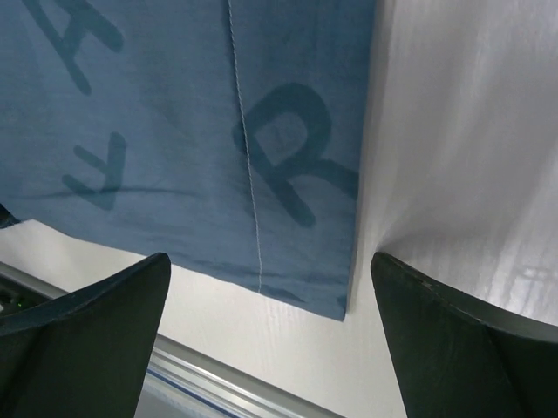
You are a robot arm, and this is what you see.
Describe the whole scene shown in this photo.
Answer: A blue cloth with darker blue letters and a thin seam or line running down it lies on a pale, slightly shiny surface. Two dark gripper fingers reach in from the bottom corners. A silvery edge strip and a darker area are visible at the lower left.
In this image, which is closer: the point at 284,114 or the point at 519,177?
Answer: the point at 519,177
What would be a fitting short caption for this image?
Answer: Gripper above a blue lettered cloth
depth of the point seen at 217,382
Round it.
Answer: 13 in
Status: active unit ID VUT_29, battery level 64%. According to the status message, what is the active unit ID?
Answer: The active unit ID is VUT_29.
